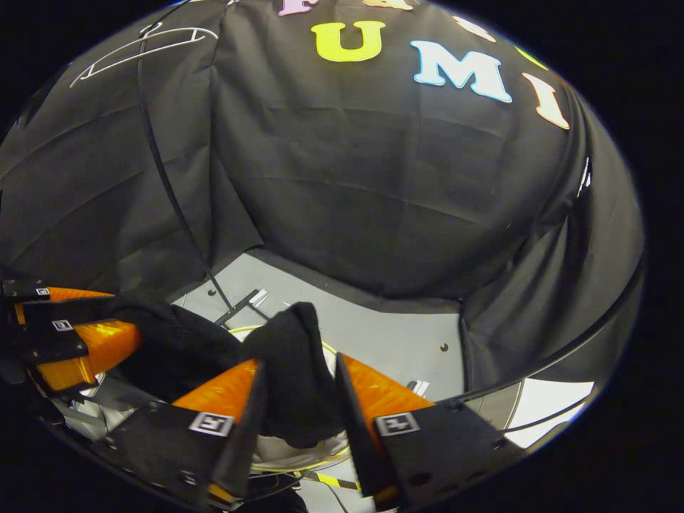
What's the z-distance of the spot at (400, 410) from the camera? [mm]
Approx. 76 millimetres.
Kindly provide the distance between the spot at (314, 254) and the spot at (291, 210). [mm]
Approx. 256 millimetres.
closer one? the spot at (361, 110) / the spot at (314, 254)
The spot at (361, 110).
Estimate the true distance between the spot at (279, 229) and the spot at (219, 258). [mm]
Approx. 394 millimetres.
